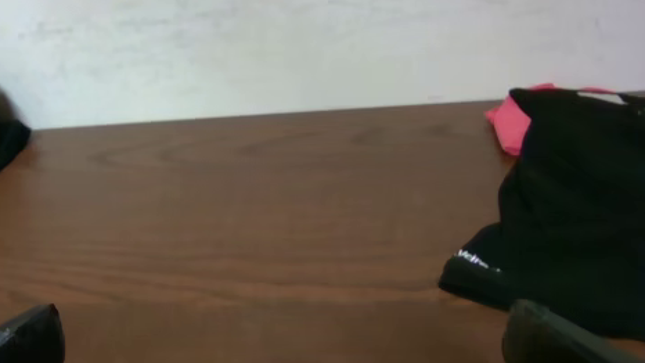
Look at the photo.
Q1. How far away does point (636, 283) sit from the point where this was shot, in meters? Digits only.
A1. 0.312

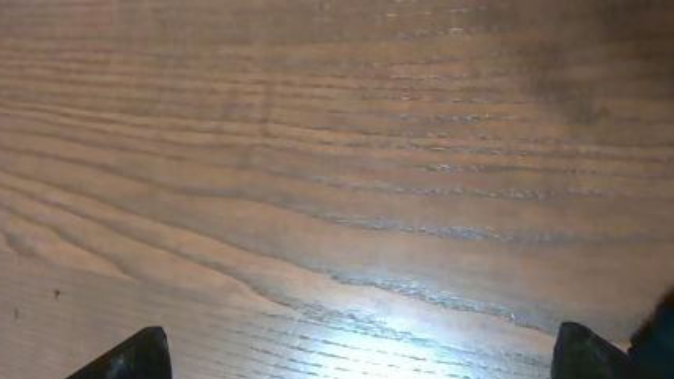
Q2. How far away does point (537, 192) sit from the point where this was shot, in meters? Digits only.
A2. 0.200

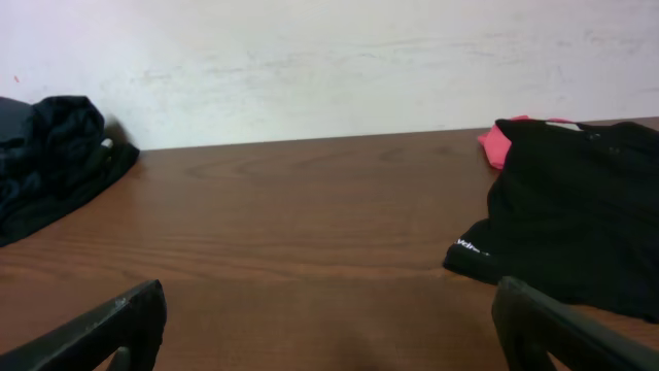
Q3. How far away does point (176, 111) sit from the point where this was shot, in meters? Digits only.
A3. 0.643

